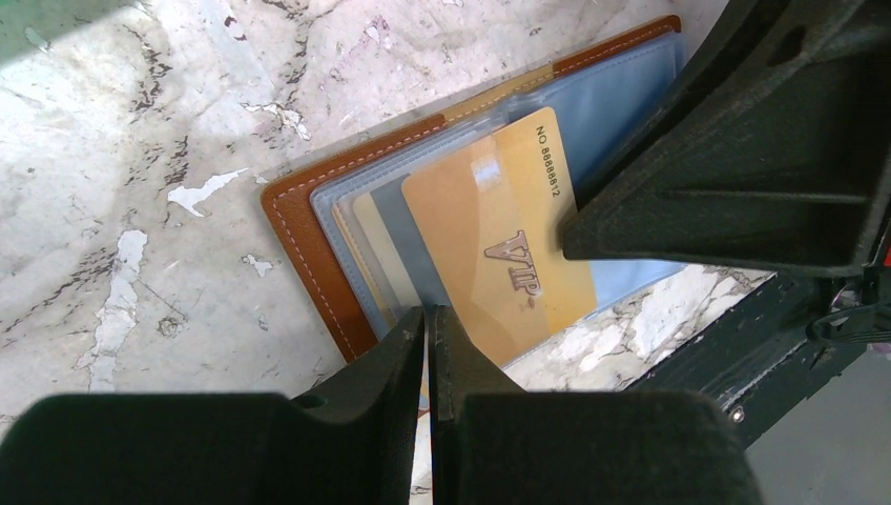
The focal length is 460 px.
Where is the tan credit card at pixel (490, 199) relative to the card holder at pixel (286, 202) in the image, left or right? right
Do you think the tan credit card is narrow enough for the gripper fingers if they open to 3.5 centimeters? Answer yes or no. No.
